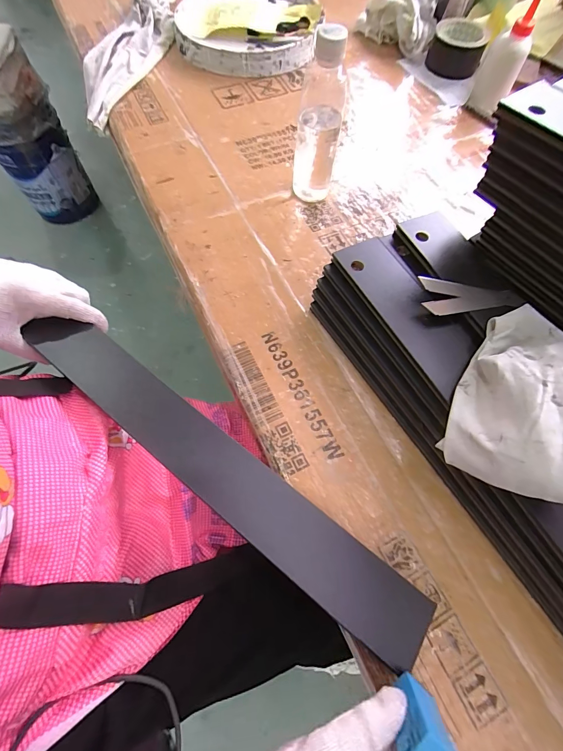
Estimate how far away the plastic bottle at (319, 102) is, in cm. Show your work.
Endpoints: (335, 23), (307, 202)
Real size: about 23.2 cm
Size in pixels = sqrt((335 - 307)^2 + (202 - 23)^2) = 181 px
Focal length: about 340 px
Distance = focal length * real size / size in pixels = 340 * 23.2 / 181 = 43.6 cm
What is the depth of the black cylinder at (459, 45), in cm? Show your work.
Endpoints: (466, 18), (445, 78)
Real size: about 11.8 cm
Size in pixels = sqrt((466 - 445)^2 + (78 - 18)^2) = 64 px
Distance = focal length * real size / size in pixels = 340 * 11.8 / 64 = 62.7 cm
